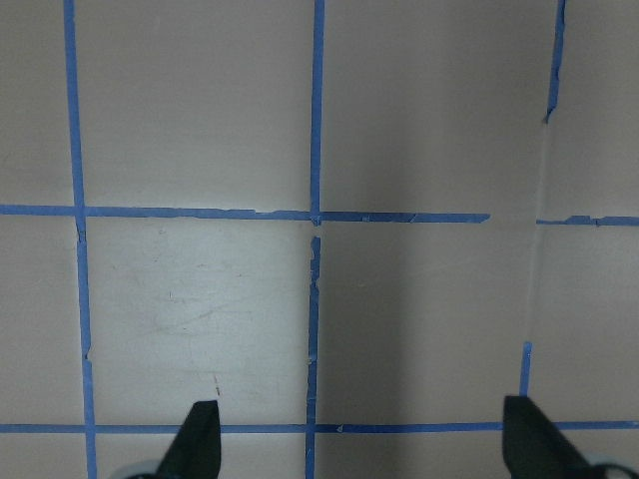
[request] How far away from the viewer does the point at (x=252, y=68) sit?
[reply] About 45.8 cm from the camera.
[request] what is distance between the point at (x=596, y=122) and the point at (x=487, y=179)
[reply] approx 12.8 cm
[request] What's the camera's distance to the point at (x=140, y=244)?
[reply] I'd estimate 47.8 cm.
